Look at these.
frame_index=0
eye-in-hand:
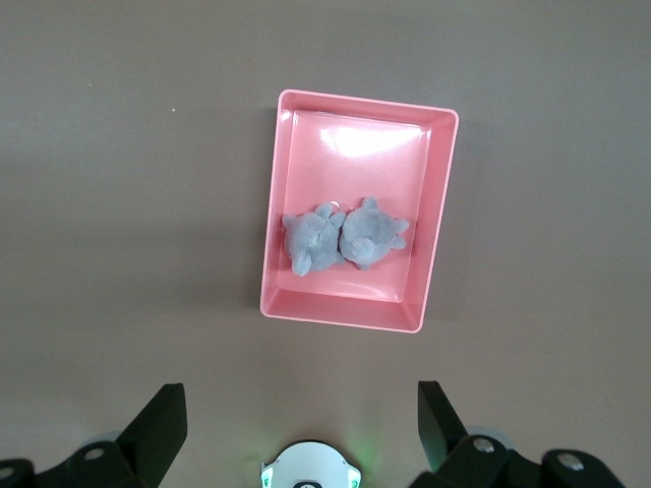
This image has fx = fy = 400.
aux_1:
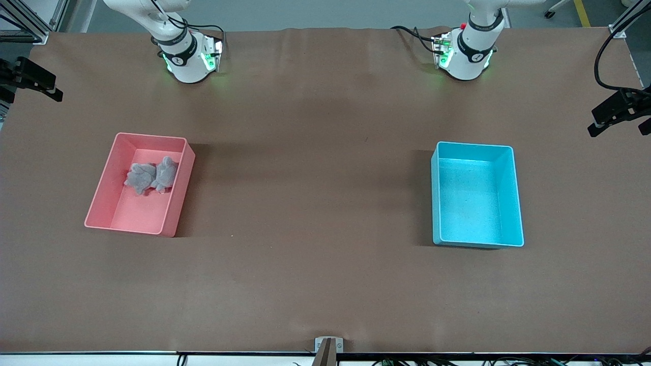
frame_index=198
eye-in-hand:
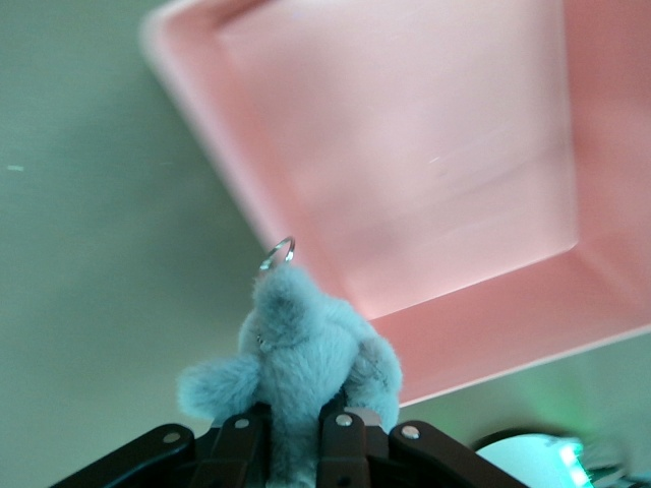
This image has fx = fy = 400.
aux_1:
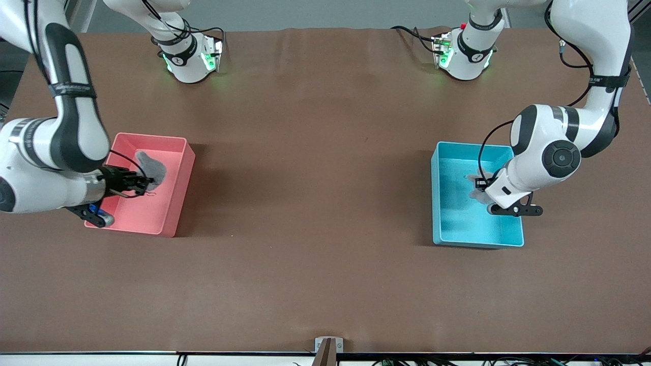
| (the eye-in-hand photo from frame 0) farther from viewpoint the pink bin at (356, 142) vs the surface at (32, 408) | surface at (32, 408) |
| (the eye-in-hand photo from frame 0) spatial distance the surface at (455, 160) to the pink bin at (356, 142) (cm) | 16.0 |
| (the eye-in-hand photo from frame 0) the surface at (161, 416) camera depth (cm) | 12.7 |
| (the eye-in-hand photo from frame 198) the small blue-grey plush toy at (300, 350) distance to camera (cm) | 14.6 |
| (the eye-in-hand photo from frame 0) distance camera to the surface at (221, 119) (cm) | 61.7 |
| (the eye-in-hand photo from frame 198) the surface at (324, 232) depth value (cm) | 35.2 |
